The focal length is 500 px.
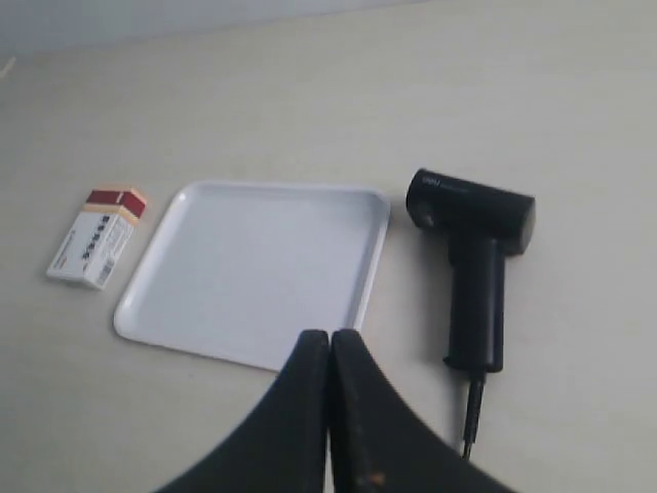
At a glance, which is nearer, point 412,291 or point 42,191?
point 412,291

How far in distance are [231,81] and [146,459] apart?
18.67 inches

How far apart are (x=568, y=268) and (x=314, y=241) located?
22.4cm

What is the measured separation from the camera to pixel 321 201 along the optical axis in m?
0.522

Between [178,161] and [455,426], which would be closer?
[455,426]

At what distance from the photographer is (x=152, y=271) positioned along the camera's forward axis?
54.0 centimetres

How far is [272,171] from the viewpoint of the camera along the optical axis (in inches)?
22.56

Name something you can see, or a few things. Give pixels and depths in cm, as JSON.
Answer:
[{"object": "scanner", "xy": [477, 267], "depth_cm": 38.2}, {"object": "tray", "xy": [258, 267], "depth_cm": 50.1}, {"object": "box", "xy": [95, 236], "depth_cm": 55.1}]

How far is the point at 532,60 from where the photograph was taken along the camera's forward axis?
1.778 feet

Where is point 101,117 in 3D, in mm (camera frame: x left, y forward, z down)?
(330, 745, -160)

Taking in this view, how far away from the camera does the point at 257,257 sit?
0.509m

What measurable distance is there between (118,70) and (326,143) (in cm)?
42.9

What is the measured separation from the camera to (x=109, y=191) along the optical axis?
1.922 ft

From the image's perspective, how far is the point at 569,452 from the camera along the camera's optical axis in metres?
0.335

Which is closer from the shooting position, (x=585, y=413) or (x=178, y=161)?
(x=585, y=413)

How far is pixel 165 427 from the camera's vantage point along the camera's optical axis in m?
0.439

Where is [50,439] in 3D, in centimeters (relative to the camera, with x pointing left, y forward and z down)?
(25.4, 46.9, 19.5)

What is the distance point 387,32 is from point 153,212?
1.201 ft
